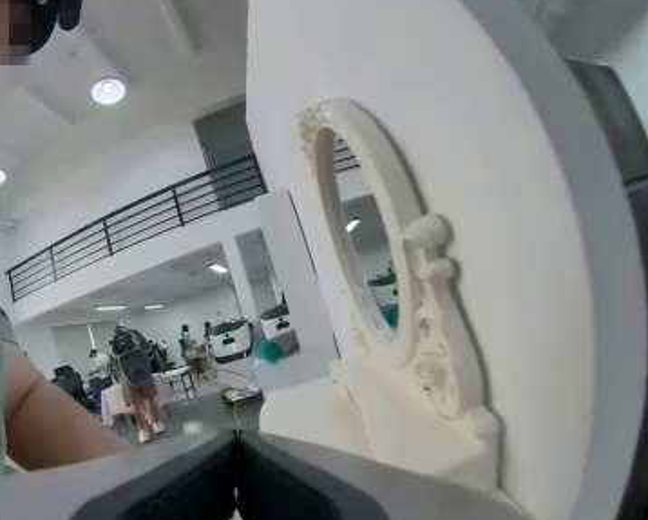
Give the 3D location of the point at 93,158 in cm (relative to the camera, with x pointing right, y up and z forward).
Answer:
(-440.5, 226.1, 412.3)

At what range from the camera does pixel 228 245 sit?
13.997 ft

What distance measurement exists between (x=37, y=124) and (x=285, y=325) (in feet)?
19.836

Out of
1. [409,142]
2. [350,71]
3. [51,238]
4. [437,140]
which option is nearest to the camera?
[437,140]

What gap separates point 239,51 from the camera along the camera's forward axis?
4521 millimetres

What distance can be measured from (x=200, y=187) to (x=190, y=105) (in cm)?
163.2

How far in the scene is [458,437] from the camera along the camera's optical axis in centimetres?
38.6

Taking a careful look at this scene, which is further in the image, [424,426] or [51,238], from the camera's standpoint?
[51,238]

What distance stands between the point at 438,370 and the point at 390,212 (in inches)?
10.91

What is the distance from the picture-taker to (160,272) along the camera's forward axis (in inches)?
172.18

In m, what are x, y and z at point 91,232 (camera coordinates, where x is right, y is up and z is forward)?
(-4.385, 0.688, 4.058)

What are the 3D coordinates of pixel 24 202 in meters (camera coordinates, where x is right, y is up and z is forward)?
(-6.480, 1.648, 3.795)

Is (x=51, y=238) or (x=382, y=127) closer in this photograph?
(x=382, y=127)

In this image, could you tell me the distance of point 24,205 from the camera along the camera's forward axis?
12.449 ft

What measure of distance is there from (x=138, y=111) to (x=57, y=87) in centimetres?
162.5

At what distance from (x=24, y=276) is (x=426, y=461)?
290.34 inches

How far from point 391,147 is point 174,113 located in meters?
5.409

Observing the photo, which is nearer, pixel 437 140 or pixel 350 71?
pixel 437 140

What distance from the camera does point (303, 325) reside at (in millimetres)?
1918

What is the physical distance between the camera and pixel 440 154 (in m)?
0.406

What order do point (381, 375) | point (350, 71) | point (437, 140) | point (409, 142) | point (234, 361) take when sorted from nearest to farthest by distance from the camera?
point (437, 140)
point (409, 142)
point (350, 71)
point (381, 375)
point (234, 361)

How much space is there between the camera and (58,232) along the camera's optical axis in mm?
3916

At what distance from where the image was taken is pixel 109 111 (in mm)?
4112
